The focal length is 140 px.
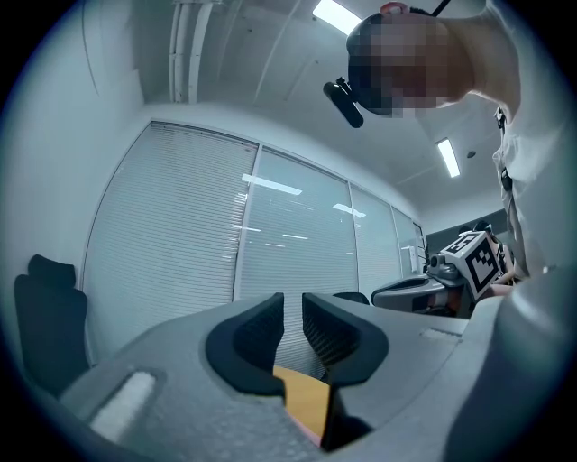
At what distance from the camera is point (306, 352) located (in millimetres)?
827

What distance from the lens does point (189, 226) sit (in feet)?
2.397

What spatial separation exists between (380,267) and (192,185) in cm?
205.7

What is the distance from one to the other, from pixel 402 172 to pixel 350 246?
3.089 meters

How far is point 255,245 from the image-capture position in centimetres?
89.5

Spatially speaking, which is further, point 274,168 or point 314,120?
point 314,120

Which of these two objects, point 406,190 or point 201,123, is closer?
point 201,123

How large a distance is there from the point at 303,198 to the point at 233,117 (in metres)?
1.096

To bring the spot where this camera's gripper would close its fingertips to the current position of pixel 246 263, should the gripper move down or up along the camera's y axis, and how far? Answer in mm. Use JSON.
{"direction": "down", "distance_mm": 172}

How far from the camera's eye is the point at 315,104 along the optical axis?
1.501 meters

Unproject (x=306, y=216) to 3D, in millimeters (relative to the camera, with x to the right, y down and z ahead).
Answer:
(127, -104, 1155)

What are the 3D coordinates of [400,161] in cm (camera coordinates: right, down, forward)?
(233.0, -143.1, 225.6)

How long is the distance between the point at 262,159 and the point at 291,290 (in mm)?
1102

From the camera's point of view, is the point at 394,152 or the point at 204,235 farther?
the point at 394,152

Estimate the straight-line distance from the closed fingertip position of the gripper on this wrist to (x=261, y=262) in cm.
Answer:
82.1

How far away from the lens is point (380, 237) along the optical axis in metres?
1.645

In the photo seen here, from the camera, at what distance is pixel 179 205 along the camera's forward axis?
2.386 feet

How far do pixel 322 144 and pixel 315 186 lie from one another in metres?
0.735

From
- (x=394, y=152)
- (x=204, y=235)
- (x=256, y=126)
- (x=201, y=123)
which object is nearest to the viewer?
(x=204, y=235)

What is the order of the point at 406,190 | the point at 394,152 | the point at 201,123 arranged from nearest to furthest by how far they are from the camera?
1. the point at 201,123
2. the point at 394,152
3. the point at 406,190

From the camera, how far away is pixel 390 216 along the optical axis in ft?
6.468

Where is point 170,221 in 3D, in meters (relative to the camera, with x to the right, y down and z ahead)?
(-0.745, -0.041, 0.680)

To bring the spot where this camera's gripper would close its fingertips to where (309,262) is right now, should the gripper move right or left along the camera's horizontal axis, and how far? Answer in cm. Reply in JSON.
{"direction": "right", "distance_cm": 13.8}

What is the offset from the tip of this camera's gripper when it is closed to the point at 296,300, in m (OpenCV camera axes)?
(0.028, 0.476, 0.808)

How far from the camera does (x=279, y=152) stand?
1.199 metres

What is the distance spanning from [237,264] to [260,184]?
0.628 m

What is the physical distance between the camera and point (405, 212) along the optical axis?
2.365m
